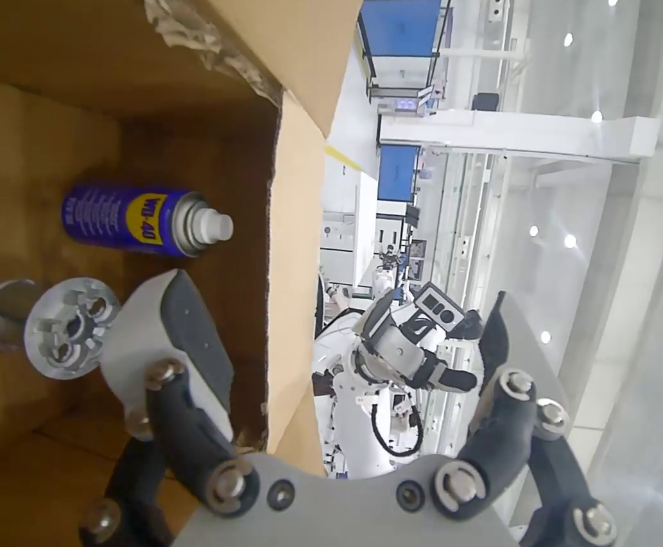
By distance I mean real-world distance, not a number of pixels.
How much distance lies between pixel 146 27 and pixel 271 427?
22.0 centimetres

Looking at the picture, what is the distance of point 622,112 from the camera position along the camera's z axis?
358.8 cm

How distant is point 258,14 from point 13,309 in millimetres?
222

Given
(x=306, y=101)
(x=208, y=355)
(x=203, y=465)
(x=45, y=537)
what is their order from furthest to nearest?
(x=306, y=101) > (x=45, y=537) > (x=208, y=355) > (x=203, y=465)

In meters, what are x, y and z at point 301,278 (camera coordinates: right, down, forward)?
(-0.024, 0.004, 0.252)

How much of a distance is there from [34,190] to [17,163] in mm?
18

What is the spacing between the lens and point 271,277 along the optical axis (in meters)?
0.19

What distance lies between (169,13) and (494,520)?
0.17m

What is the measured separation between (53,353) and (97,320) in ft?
0.09

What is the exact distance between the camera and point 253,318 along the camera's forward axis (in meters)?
0.29

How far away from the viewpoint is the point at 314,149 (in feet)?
0.78

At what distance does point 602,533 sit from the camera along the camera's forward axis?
0.166 feet

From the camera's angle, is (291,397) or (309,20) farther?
(291,397)

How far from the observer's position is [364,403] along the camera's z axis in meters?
0.42

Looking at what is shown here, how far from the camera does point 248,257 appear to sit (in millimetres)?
284

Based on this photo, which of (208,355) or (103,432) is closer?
(208,355)

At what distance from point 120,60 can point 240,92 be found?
57 mm

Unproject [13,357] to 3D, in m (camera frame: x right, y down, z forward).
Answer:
(-0.203, 0.054, 0.191)

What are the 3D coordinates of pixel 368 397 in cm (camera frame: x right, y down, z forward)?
(5.1, 17.2, 41.8)

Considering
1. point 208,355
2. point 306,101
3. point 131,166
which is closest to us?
point 208,355

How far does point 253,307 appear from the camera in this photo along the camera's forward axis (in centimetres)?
28.6

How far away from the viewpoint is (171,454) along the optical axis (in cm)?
6.5
